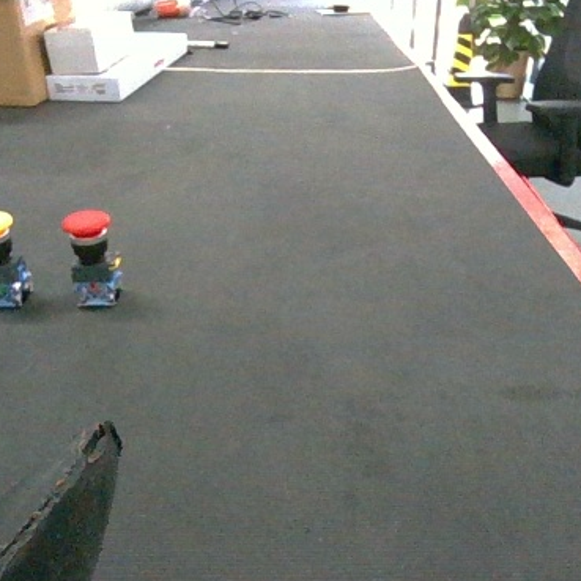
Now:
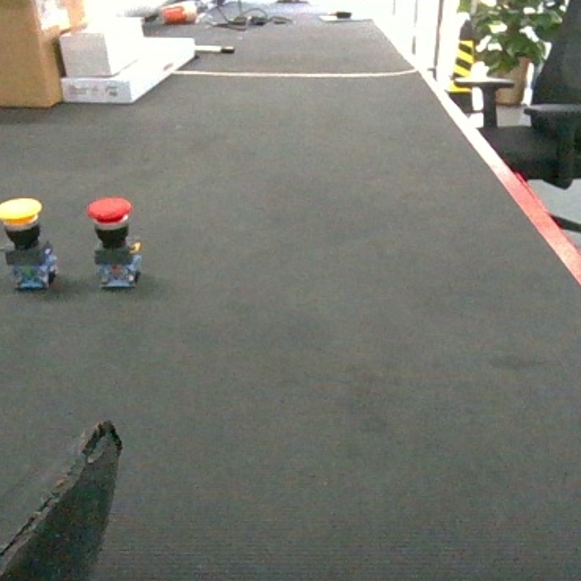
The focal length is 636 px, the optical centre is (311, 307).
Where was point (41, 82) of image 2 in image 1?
[25, 80]
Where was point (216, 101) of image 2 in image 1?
[208, 99]
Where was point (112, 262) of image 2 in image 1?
[90, 279]
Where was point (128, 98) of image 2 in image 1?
[116, 96]
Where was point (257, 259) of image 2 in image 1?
[248, 273]
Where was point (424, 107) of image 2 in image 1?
[424, 105]
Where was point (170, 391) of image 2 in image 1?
[150, 428]
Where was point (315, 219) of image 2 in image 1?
[311, 228]
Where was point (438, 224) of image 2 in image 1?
[441, 233]
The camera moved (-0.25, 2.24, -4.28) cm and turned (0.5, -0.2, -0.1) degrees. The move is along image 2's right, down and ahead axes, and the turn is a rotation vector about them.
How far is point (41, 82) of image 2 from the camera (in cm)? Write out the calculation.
Match in image 1: (25, 80)
Lens distortion: small
With the camera's turn undone = (25, 80) rotated by (-0.5, 0.2, 0.1) degrees = (29, 86)
Disparity in x = 29 - 41 = -12 px
Pixels from centre = 29 - 311 = -282 px
Depth = (focal length * move right - pixels from centre * move ahead) / disparity = (636 * (-0.25) - (-282) * (-4.28)) / (-12) = (-159 - 1206.96) / (-12) = -1365.96 / (-12) = 113.8 cm
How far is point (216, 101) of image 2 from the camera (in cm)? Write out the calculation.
Match in image 1: (208, 99)
Lens distortion: small
With the camera's turn undone = (208, 99) rotated by (-0.5, 0.2, 0.1) degrees = (211, 105)
Disparity in x = 211 - 216 = -5 px, too small to triangulate
Depth ≈ 125.0 cm
